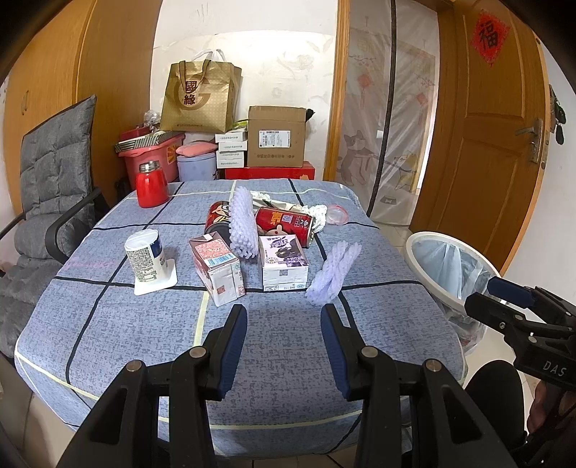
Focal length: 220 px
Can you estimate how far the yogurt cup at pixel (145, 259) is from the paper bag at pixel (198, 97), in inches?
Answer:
29.6 in
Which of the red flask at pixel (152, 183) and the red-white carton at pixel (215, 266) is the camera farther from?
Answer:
the red flask
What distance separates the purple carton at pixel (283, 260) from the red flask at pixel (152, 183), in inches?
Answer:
15.3 in
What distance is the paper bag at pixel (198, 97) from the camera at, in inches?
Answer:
25.3 in
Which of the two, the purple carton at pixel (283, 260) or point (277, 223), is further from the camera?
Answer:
point (277, 223)
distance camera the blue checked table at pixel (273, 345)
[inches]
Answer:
7.6 in
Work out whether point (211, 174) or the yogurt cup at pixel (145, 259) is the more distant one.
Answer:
point (211, 174)
